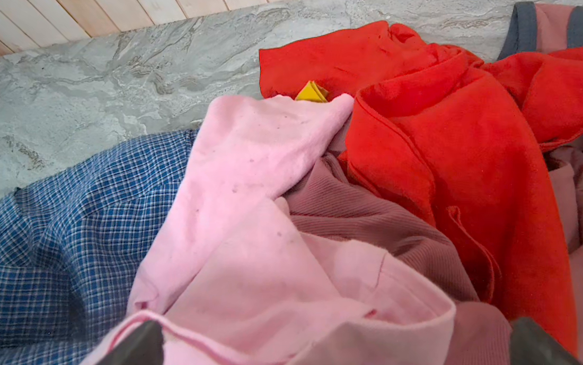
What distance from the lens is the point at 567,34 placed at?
0.290m

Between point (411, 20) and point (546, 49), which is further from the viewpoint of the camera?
point (411, 20)

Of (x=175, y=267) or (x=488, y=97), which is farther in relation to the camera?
(x=175, y=267)

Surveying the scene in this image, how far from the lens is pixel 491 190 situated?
212mm

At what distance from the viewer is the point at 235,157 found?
0.260m

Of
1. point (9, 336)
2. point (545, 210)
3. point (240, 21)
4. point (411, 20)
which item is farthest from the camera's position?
point (240, 21)

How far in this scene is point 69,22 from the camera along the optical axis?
0.635 m

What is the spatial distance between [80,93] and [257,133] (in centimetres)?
41.0

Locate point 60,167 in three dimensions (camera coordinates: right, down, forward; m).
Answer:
(-0.288, -0.021, 0.490)

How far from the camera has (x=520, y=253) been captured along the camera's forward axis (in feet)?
0.635

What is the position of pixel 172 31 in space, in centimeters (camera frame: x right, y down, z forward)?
(-18.0, -21.8, 54.8)

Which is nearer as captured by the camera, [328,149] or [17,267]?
[328,149]

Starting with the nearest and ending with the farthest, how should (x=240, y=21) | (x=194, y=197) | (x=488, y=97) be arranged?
(x=488, y=97) → (x=194, y=197) → (x=240, y=21)

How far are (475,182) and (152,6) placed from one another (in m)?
0.565

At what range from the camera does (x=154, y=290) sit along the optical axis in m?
0.268

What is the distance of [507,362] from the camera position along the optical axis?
17.5 centimetres

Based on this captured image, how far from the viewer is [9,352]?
0.251 meters

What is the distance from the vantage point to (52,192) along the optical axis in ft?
1.095

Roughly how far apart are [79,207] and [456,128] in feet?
0.945

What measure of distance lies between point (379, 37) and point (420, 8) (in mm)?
104

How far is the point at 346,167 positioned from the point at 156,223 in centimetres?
16.6

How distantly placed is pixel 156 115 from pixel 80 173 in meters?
0.159

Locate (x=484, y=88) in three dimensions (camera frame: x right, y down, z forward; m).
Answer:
(0.128, -0.059, 0.218)
